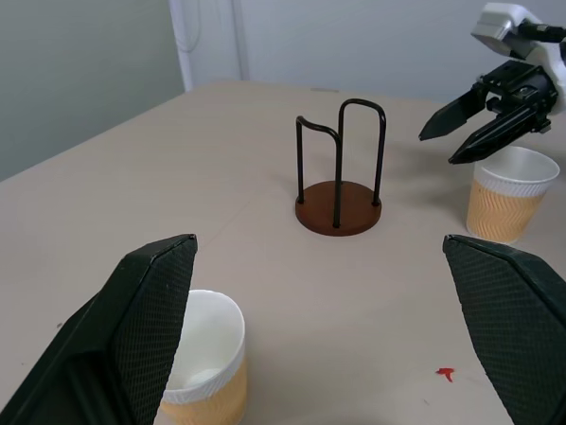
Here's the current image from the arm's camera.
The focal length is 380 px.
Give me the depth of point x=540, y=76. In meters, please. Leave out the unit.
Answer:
0.318
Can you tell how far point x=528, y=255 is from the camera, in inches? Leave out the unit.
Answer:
3.0
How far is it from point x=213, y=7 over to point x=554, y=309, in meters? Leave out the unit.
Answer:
1.242
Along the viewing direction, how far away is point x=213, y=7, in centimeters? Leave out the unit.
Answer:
110.6
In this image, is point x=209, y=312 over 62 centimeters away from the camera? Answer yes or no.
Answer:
no
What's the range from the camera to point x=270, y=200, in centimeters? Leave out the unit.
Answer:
48.4
